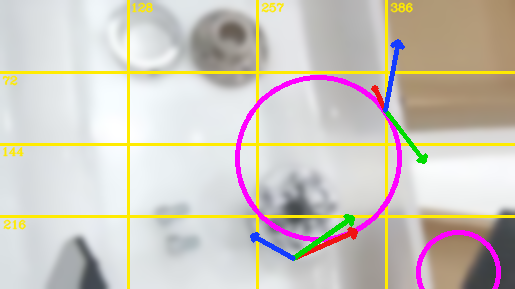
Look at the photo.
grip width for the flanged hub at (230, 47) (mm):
57
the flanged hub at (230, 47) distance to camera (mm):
277
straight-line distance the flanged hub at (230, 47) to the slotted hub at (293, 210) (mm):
126
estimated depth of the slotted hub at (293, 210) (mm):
249
